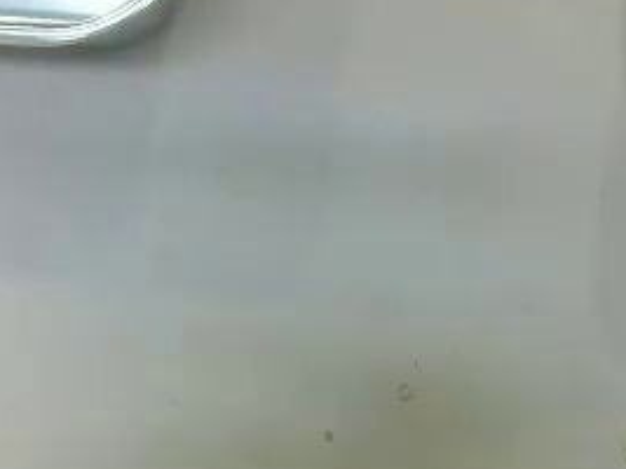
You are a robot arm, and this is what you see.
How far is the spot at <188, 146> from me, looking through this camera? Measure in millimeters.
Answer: About 238 mm.
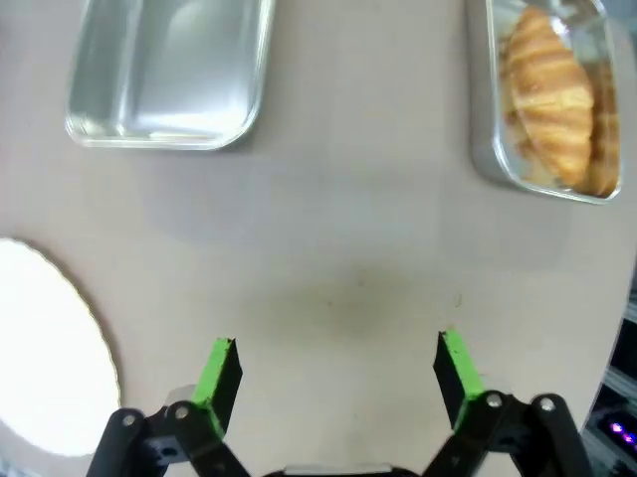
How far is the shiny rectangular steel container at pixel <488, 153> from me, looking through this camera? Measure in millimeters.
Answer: About 208 mm.
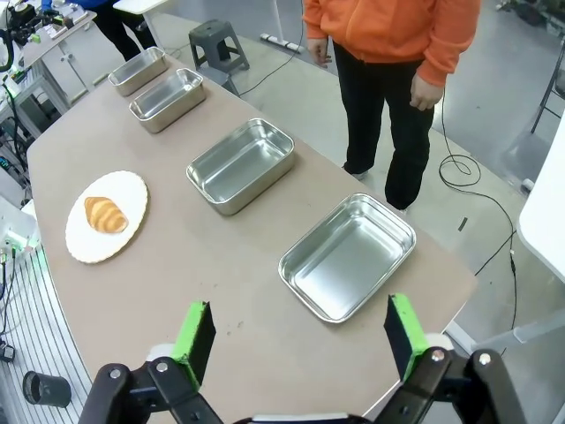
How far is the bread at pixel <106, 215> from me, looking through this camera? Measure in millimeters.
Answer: About 565 mm.
